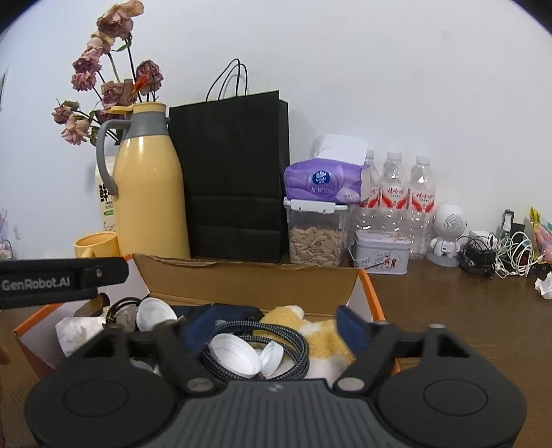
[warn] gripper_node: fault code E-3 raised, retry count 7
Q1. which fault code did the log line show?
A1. fault code E-3

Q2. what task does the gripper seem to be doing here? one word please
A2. picking

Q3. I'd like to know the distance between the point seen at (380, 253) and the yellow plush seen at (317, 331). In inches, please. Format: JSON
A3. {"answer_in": 11.1}

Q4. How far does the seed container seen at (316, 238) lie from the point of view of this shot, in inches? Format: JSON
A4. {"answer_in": 17.7}

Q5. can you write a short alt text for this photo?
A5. a black gripper in front of an open box of mixed items on a dark wooden table.

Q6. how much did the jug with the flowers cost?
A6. can't tell from the photo

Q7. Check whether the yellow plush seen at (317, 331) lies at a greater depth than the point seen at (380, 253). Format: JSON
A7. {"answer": false}

